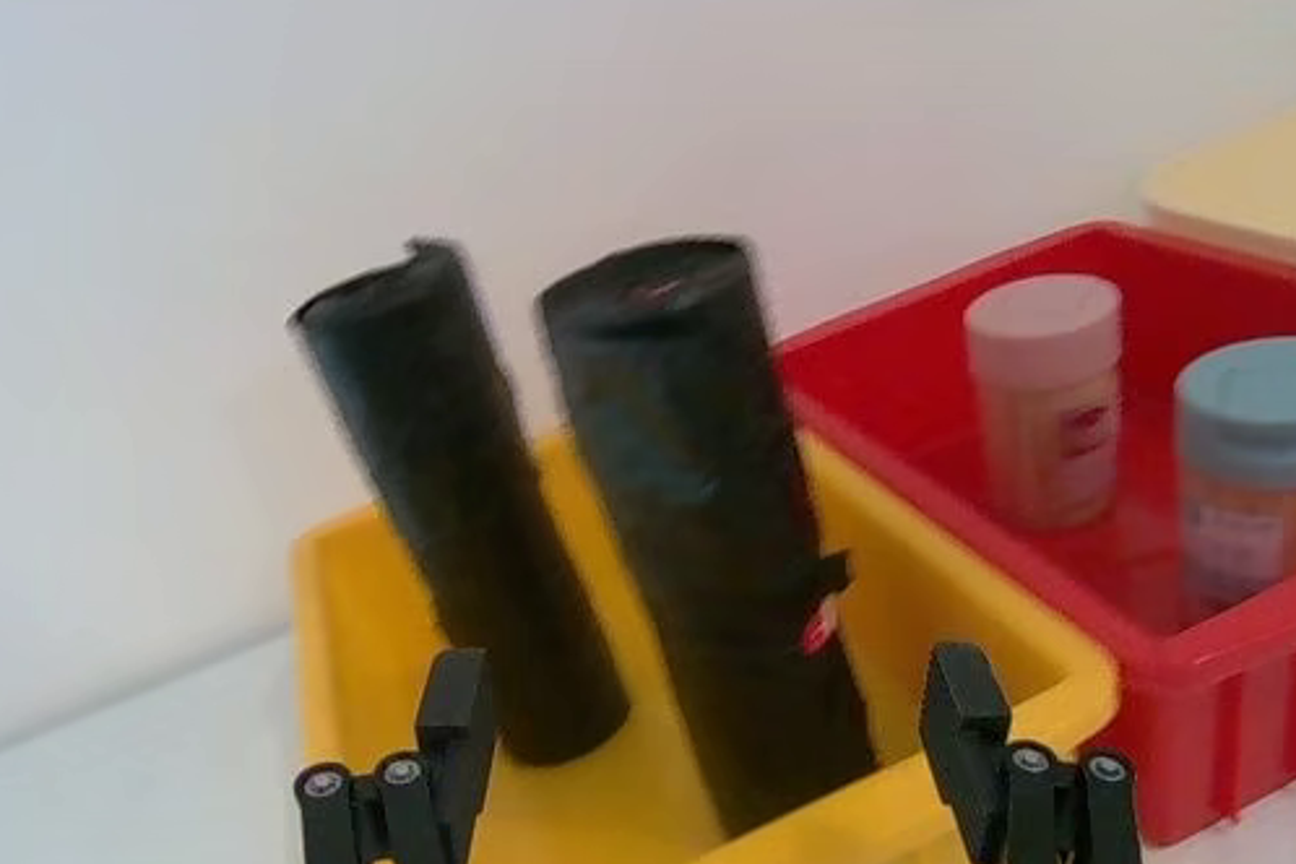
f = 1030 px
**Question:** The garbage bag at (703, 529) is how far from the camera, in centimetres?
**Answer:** Roughly 21.6 centimetres.

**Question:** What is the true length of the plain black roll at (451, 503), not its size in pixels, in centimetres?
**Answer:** Roughly 15.8 centimetres.

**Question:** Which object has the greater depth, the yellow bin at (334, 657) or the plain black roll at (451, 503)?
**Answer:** The yellow bin.

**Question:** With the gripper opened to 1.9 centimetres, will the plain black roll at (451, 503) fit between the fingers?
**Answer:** Nope.

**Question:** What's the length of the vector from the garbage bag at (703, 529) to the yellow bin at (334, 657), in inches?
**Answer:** Roughly 6.3 inches.

